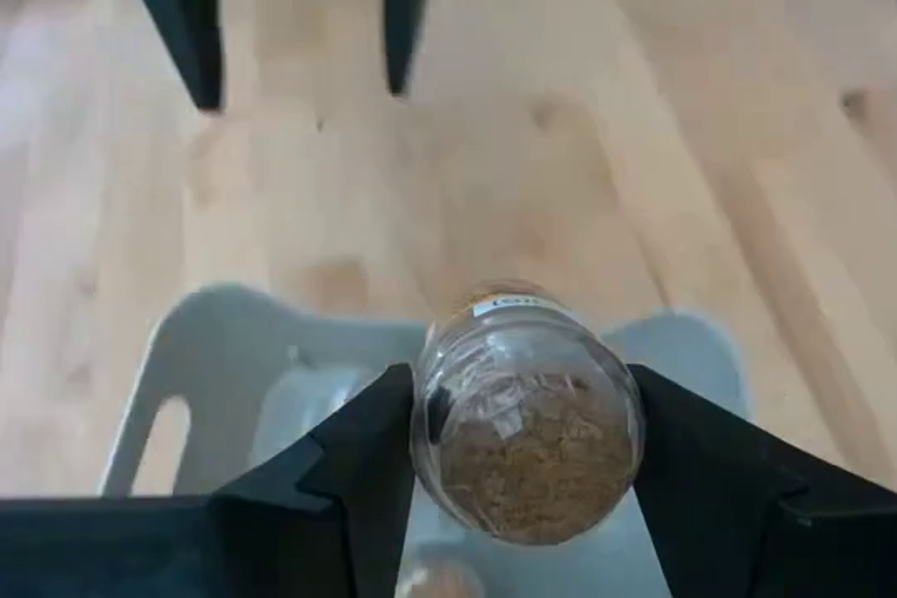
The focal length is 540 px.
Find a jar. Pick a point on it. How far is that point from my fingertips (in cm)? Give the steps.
Where the fingertips would meet: at (519, 398), depth ≈ 11.0 cm
Jar: at (525, 424), depth ≈ 8.0 cm
Forward = object depth - fingertip depth = 8.0 - 11.0 = -3.0 cm
Right of the fingertips ≈ -0.2 cm
Down from the fingertips ≈ -0.1 cm
Total distance = √(forward² + right² + down²) = √((-3.0)² + (-0.2)² + (-0.1)²) = 3.0 cm
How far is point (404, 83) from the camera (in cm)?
16.3
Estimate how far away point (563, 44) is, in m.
0.334
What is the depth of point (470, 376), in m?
0.083
